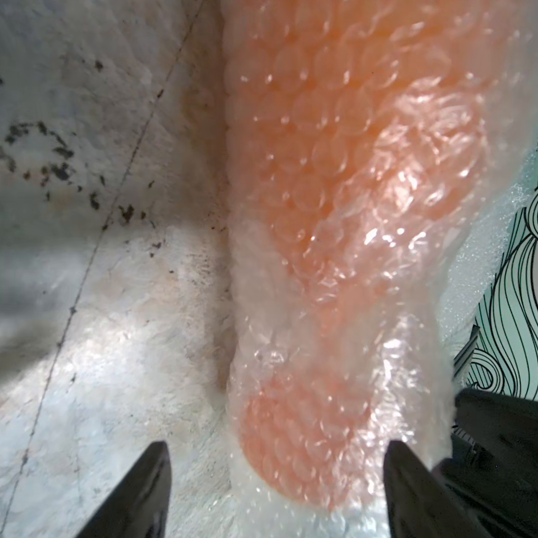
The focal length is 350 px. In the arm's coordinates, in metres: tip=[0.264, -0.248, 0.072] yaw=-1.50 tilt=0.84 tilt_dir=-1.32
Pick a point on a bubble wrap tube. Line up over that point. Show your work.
Bubble wrap tube: pixel (395, 43)
Spot straight below the gripper: (157, 355)
Offset right in the image ≈ 0.035 m
Offset up in the image ≈ 0.096 m
Image right, in the arm's axes = (cos(yaw), sin(yaw)) = (cos(-1.50), sin(-1.50)) = (0.071, -0.997)
Image up, in the arm's axes = (-sin(yaw), cos(yaw)) = (0.997, 0.071)
Move = offset right × image right + offset up × image up = 0.035 × (0.071, -0.997) + 0.096 × (0.997, 0.071) = (0.098, -0.028) m
Goal = tip + move = (0.264, -0.248) + (0.098, -0.028) = (0.362, -0.276) m
Distance to move = √(0.098² + (-0.028)²) = 0.102 m
Lined up before moving (within 0.02 m)? 0.102 ≥ 0.02, so no
